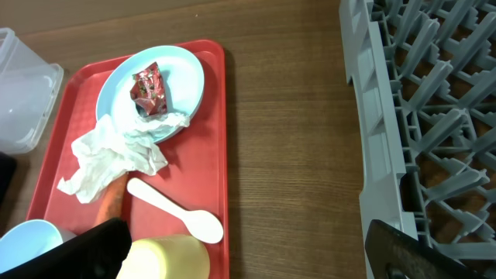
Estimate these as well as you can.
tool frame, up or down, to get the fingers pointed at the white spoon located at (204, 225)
Go down.
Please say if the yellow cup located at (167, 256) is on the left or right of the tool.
That's left.
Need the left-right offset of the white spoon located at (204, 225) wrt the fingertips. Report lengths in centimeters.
Roughly 5.0 centimeters left.
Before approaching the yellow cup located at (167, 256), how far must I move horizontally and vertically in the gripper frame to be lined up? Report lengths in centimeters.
Move the gripper 7.0 centimeters left and 11.7 centimeters down.
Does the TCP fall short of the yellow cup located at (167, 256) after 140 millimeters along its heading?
No
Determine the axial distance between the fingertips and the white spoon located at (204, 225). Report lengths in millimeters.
It's 154 millimeters.
